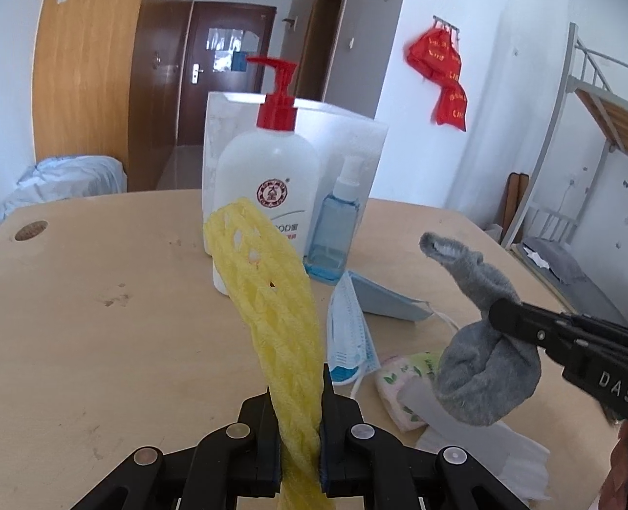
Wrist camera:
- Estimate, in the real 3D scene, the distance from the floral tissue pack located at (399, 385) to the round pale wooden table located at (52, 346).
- Around 27.4 centimetres, point to point.
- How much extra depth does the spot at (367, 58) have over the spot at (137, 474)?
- The spot at (367, 58) is 147.1 centimetres farther back.
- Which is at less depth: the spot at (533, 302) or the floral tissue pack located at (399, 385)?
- The floral tissue pack located at (399, 385).
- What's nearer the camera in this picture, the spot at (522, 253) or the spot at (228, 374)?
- The spot at (228, 374) is in front.
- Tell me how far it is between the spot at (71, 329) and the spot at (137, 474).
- Straight line: 21.0 centimetres.
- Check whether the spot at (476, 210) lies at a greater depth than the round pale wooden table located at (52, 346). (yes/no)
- Yes
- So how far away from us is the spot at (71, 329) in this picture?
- 18.5 centimetres from the camera.
